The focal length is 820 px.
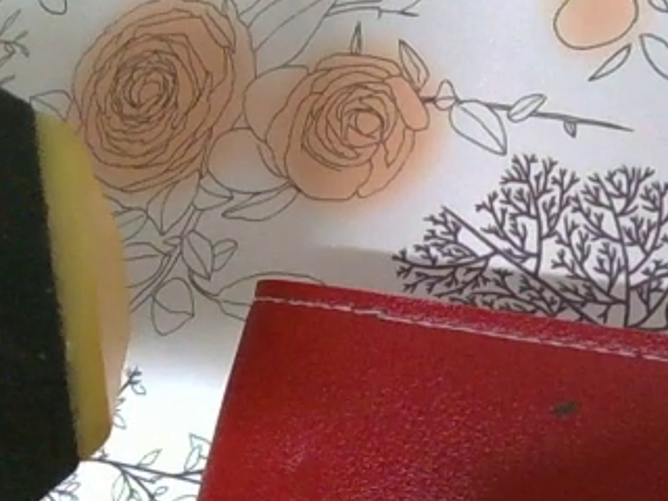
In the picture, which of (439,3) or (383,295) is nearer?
(383,295)

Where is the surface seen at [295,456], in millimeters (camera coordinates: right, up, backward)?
(-5, -26, -101)

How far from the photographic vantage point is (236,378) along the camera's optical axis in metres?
0.108

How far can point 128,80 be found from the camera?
14.3 cm

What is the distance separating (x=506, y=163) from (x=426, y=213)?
13 millimetres

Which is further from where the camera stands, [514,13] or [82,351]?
[514,13]

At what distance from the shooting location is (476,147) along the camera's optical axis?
0.112 metres

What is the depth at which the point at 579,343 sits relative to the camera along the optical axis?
0.087 metres

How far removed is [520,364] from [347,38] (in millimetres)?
61

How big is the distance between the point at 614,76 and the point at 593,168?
0.013 metres

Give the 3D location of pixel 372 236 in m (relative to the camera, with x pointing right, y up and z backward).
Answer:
(0.006, 0.002, -0.115)

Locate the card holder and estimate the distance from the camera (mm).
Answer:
(481, 456), 89 mm

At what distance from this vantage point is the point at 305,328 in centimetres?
10.4

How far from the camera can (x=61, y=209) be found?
0.090m

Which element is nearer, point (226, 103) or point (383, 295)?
point (383, 295)

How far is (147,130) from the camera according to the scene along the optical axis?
0.453 feet

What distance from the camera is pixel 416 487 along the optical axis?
0.304 ft
